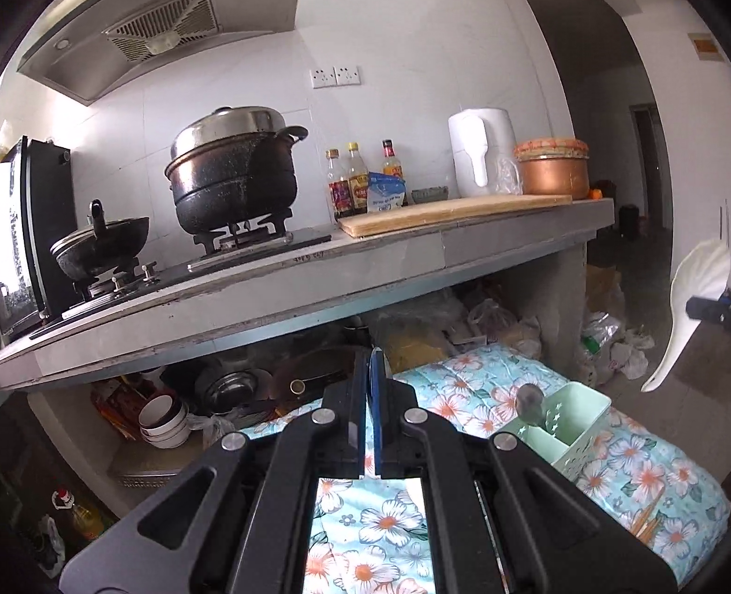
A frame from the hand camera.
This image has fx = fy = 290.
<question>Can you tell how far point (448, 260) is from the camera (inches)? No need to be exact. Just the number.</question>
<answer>17</answer>
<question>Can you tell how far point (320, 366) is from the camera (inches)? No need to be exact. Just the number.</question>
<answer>27</answer>
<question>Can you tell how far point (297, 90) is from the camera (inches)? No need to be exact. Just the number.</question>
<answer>30</answer>
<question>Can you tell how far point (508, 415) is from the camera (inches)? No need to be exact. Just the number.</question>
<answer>14</answer>
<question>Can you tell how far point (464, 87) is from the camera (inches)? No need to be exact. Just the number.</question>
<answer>36</answer>
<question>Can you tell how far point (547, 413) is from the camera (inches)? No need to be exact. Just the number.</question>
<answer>9</answer>
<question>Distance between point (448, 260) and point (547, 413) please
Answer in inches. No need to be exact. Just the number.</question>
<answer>10</answer>
